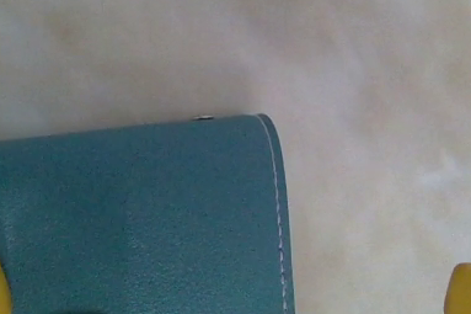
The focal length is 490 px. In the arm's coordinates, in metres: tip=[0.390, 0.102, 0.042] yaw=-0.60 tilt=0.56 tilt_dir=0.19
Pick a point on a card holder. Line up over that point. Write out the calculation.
Card holder: pixel (142, 234)
Going straight down, the gripper lands at: (199, 262)
Error right in the image ≈ -0.012 m
Error up in the image ≈ 0.007 m
Image right, in the arm's axes = (cos(yaw), sin(yaw)) = (cos(-0.60), sin(-0.60)) = (0.825, -0.565)
Image up, in the arm's axes = (-sin(yaw), cos(yaw)) = (0.565, 0.825)
Move = error right × image right + error up × image up = -0.012 × (0.825, -0.565) + 0.007 × (0.565, 0.825) = (-0.006, 0.013) m
Goal = tip + move = (0.390, 0.102) + (-0.006, 0.013) = (0.384, 0.115) m
Length of the move = √((-0.006)² + 0.013²) = 0.014 m
Lined up before moving (within 0.02 m)? 0.014 < 0.02, so yes
